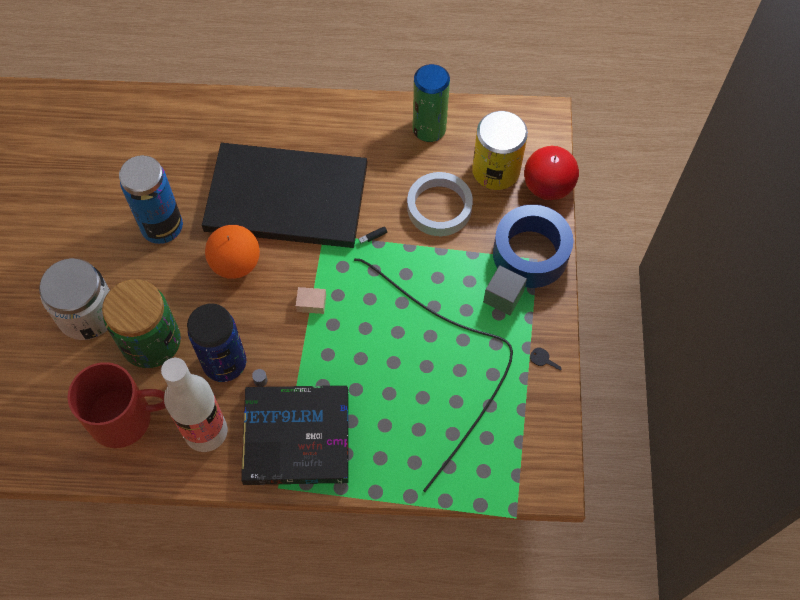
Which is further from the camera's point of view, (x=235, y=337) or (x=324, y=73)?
(x=324, y=73)

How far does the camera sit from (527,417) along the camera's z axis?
1471 millimetres

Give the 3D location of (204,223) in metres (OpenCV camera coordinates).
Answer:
(-0.290, -0.113, 1.575)

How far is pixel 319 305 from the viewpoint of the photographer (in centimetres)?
151.9

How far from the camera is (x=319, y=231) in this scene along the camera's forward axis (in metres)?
1.57

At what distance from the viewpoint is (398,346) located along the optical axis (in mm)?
1515

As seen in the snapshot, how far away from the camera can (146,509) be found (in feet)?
6.64

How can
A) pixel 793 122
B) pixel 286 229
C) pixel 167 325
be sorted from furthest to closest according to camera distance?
pixel 286 229 → pixel 167 325 → pixel 793 122

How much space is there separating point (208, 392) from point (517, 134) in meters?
0.58

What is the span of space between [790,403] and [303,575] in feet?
3.30

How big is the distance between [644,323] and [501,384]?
773 millimetres

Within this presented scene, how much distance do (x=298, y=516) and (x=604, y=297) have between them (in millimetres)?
772

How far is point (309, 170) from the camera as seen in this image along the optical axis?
161.5 cm

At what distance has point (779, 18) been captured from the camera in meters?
1.42

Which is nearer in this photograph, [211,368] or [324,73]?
[211,368]

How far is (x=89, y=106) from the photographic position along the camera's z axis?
1.69 meters

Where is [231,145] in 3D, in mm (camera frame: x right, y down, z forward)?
(-259, -237, 1634)

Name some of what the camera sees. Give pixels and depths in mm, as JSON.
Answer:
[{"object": "jar", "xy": [75, 297], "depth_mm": 1437}, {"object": "bottle", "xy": [193, 407], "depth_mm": 1311}]
